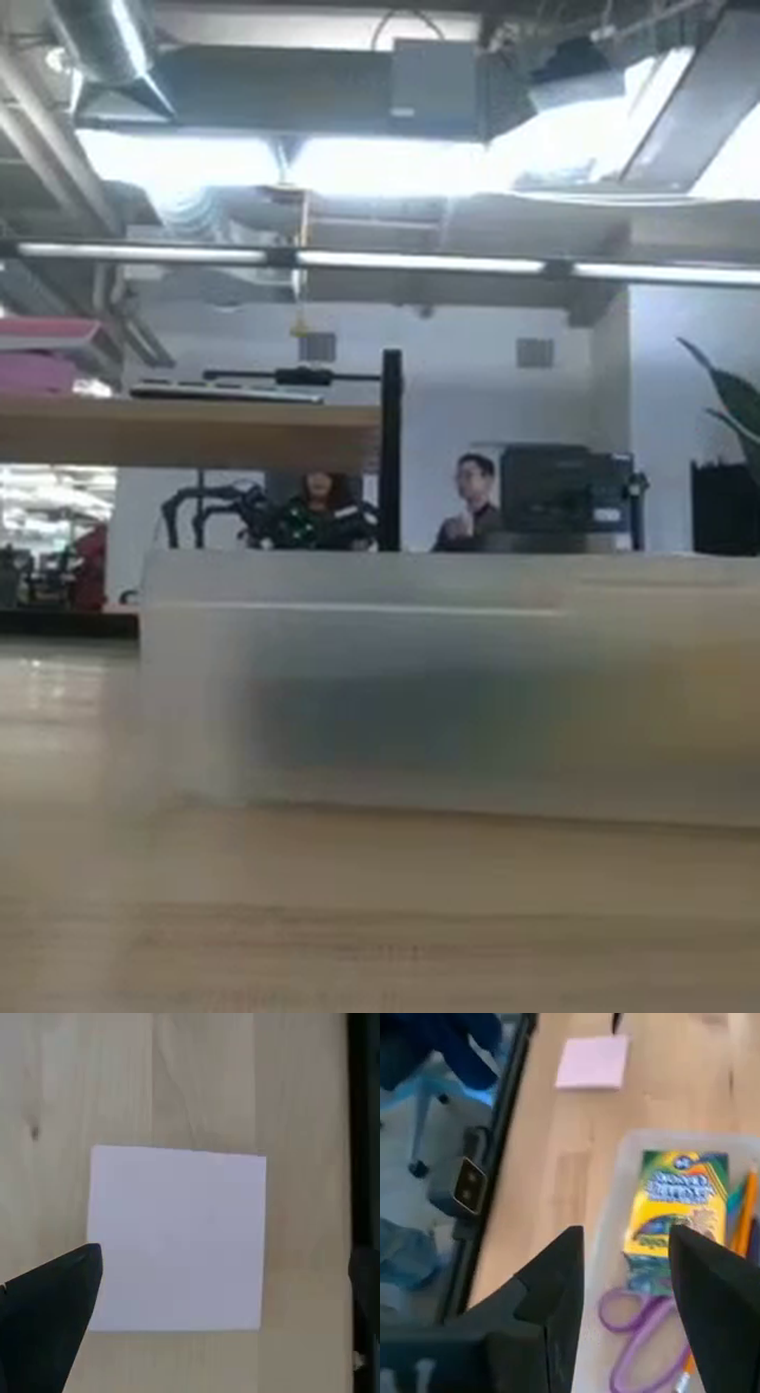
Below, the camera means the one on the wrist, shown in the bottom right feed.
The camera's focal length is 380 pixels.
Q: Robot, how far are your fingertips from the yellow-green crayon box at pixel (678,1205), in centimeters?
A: approximately 19.2cm
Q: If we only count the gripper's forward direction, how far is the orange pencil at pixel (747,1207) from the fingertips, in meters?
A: approximately 0.181m
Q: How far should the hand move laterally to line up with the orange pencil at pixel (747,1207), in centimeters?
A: right: 11.3cm
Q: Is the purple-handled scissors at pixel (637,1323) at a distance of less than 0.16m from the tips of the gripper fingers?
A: no
